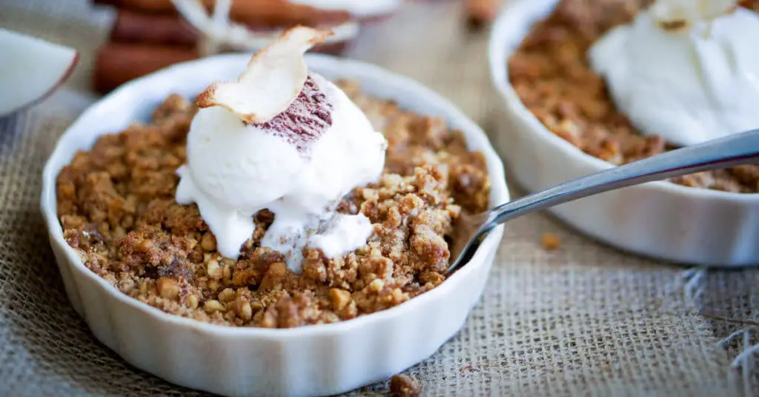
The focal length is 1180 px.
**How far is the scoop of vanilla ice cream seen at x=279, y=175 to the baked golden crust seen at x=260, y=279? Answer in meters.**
0.026 m

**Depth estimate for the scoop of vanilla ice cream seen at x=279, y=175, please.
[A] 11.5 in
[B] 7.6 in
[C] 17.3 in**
[A] 11.5 in

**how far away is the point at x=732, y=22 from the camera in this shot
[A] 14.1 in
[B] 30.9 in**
[A] 14.1 in

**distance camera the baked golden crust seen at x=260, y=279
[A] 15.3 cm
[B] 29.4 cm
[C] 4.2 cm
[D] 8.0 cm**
[B] 29.4 cm

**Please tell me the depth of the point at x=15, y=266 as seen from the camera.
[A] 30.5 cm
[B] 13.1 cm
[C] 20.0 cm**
[A] 30.5 cm

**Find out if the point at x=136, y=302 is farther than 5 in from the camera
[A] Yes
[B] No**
[A] Yes

